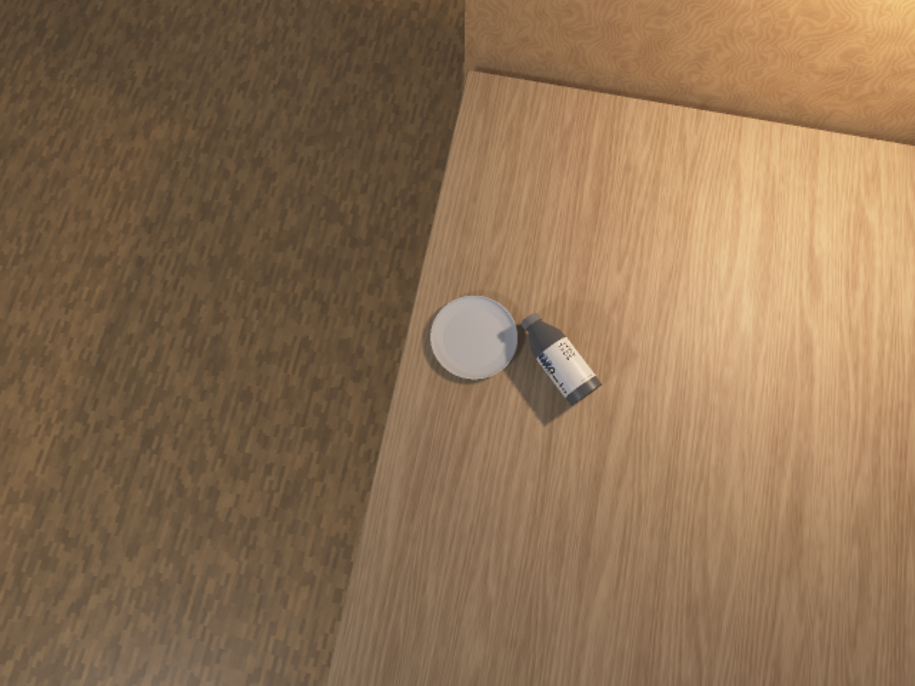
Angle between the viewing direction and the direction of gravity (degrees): 16°
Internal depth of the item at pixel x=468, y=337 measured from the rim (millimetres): 8 mm
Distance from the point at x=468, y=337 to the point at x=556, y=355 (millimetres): 144 mm
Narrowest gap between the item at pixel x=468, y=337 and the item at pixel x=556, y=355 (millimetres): 11 mm
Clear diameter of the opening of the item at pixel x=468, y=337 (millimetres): 131 mm
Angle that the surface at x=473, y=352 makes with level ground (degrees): 0°
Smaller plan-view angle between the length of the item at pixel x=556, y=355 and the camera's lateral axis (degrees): 56°
